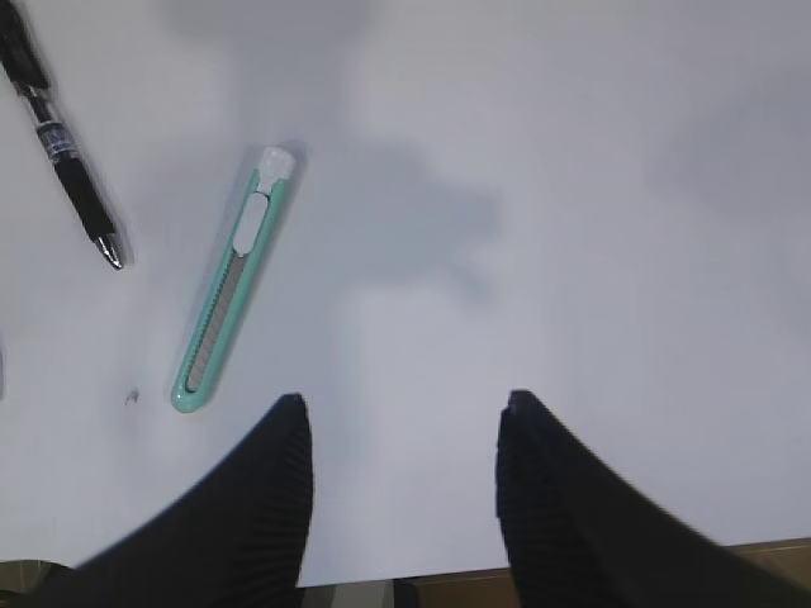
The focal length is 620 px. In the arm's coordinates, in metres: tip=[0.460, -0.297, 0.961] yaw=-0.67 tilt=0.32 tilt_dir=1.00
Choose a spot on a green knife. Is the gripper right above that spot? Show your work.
Green knife: at (235, 298)
Spot straight below the gripper: (407, 293)
Error right in the picture ≈ -0.078 m
Error up in the picture ≈ -0.001 m
Picture right, in the arm's axes = (cos(yaw), sin(yaw)) = (cos(-0.67), sin(-0.67)) = (0.784, -0.621)
Picture up, in the arm's axes = (-sin(yaw), cos(yaw)) = (0.621, 0.784)
Move = error right * picture right + error up * picture up = -0.078 * (0.784, -0.621) + (-0.001) * (0.621, 0.784) = (-0.062, 0.048) m
Goal = tip + move = (0.460, -0.297) + (-0.062, 0.048) = (0.398, -0.249) m
Distance to move = sqrt((-0.062)^2 + 0.048^2) = 0.078 m
Lined up (within 0.02 m)? 0.078 >= 0.02, so no
